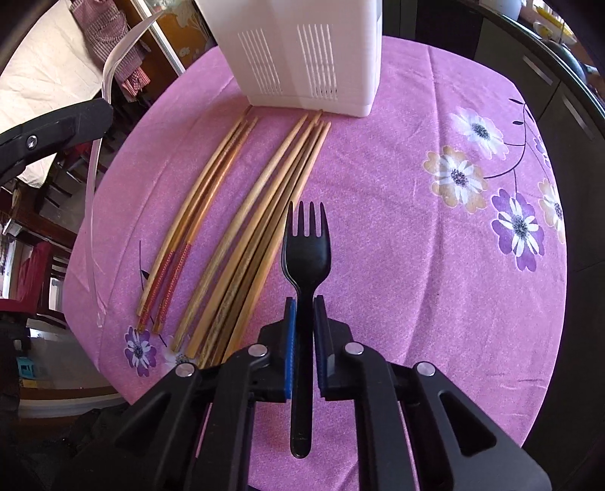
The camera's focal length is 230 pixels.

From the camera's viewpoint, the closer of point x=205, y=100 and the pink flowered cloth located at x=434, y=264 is the pink flowered cloth located at x=434, y=264.
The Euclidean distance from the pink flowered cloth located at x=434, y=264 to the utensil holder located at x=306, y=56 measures 18.2 cm.
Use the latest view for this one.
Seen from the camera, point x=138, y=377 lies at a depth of 15.0 cm.
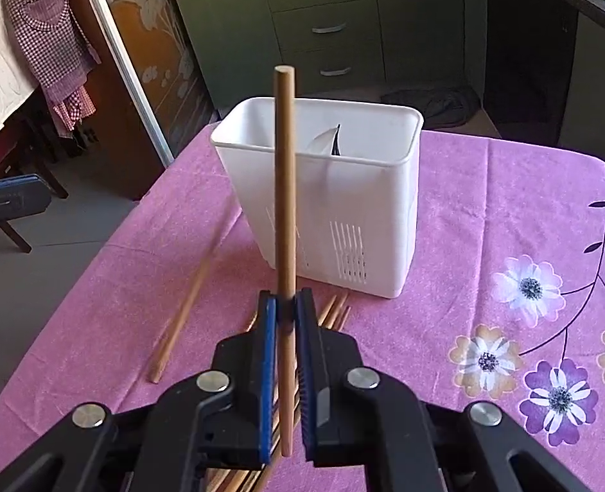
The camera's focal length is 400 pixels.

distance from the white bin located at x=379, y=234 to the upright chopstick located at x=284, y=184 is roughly 17.5 cm
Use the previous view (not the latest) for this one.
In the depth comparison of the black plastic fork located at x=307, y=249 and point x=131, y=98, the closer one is the black plastic fork located at x=307, y=249.
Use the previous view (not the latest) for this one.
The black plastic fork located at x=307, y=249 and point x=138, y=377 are 19.4 cm apart.
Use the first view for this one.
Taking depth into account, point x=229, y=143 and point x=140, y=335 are 19.6 cm apart.
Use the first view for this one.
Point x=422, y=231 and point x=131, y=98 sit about 146.7 cm from each other.
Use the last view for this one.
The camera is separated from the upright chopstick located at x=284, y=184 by 10.7 cm.
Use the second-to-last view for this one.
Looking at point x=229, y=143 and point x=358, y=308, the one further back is point x=229, y=143.
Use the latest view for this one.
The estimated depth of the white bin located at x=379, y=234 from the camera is 27.2 cm.
